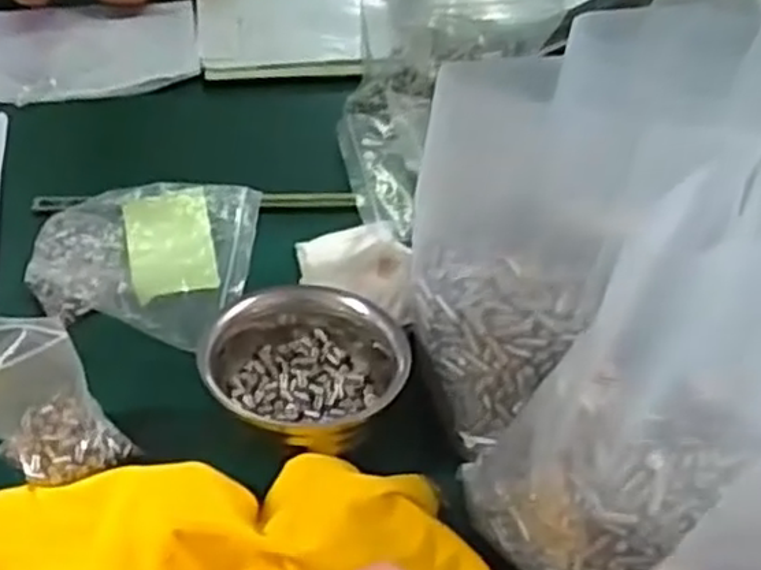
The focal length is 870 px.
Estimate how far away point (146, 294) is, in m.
0.64
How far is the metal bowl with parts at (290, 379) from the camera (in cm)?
54.0
